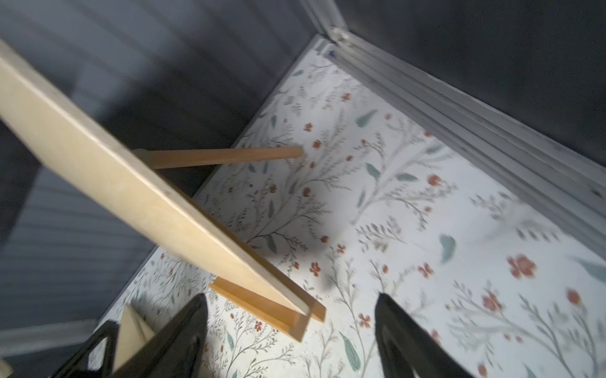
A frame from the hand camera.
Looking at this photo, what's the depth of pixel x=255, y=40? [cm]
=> 39.2
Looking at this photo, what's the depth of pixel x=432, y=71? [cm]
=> 29.0
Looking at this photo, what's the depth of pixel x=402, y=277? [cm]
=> 22.2
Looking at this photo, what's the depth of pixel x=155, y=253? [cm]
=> 59.9
